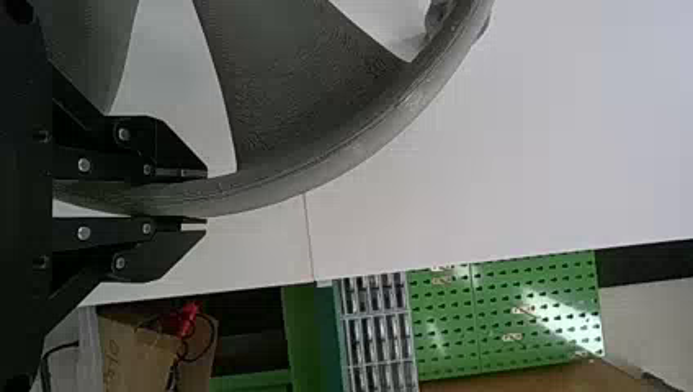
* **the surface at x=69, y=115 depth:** 9.9 centimetres
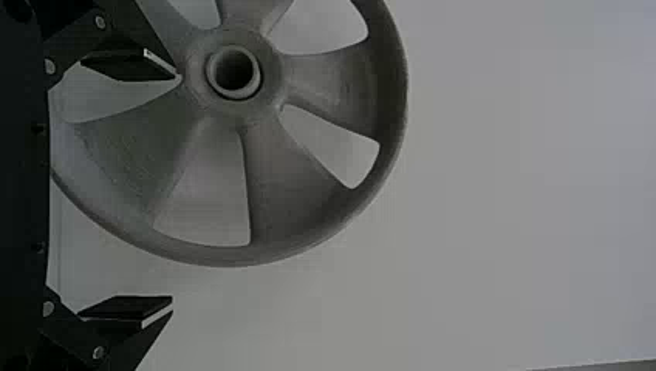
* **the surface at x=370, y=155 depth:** 36.2 centimetres
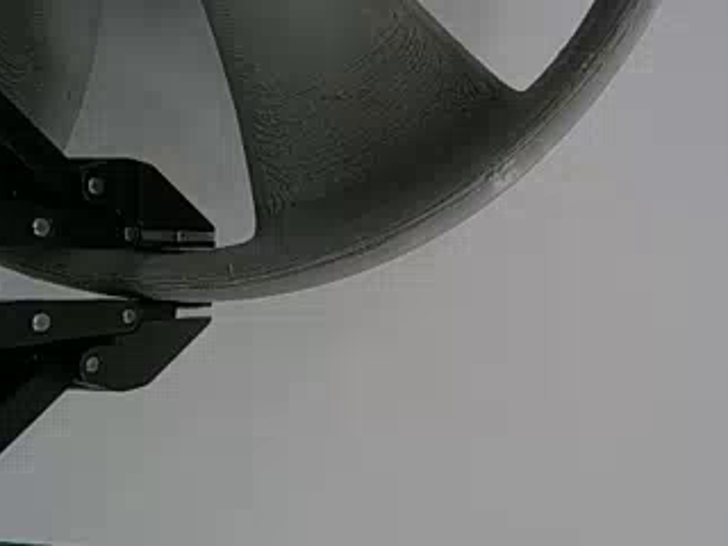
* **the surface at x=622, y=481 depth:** 21.9 centimetres
